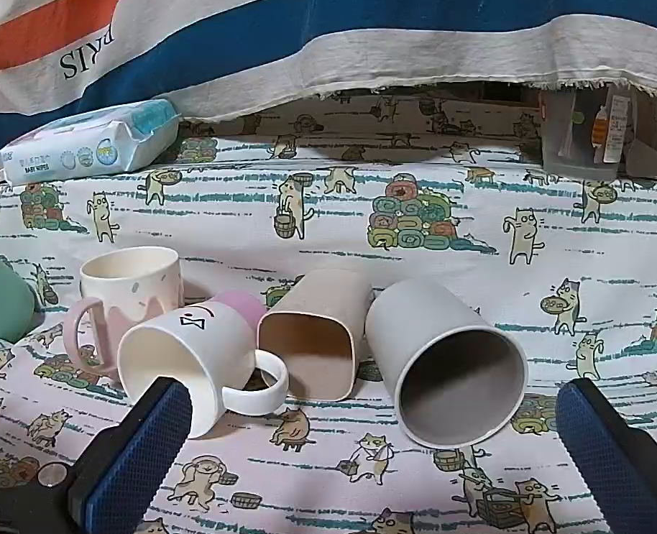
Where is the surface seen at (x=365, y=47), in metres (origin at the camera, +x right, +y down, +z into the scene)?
(0.025, -0.163, 0.299)

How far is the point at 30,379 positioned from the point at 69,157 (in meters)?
0.218

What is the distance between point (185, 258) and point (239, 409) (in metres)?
0.191

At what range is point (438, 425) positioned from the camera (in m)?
0.267

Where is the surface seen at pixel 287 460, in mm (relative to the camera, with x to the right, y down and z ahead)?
(-26, 115, 245)

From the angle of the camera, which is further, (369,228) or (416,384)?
(369,228)

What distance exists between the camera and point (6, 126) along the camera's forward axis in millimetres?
442

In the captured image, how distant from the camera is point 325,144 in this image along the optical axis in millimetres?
452

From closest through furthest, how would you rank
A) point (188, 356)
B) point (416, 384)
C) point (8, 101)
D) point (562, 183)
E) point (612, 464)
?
point (612, 464) → point (188, 356) → point (416, 384) → point (562, 183) → point (8, 101)

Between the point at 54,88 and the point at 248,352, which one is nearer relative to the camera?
the point at 248,352

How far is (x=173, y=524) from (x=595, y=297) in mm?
378

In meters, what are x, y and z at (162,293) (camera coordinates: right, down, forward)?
(-0.121, 0.020, 0.305)

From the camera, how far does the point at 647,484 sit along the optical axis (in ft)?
0.185

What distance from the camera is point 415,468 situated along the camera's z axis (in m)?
0.233

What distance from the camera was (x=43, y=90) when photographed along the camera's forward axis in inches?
17.84

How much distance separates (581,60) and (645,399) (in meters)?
0.260

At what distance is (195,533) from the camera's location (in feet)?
0.617

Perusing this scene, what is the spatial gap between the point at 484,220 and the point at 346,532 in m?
0.264

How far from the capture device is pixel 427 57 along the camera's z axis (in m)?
0.314

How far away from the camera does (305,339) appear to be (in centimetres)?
34.7

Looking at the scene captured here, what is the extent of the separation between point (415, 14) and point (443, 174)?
0.436ft

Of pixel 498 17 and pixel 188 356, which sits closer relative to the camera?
pixel 188 356

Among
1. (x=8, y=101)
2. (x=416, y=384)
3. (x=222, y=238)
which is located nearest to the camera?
(x=416, y=384)
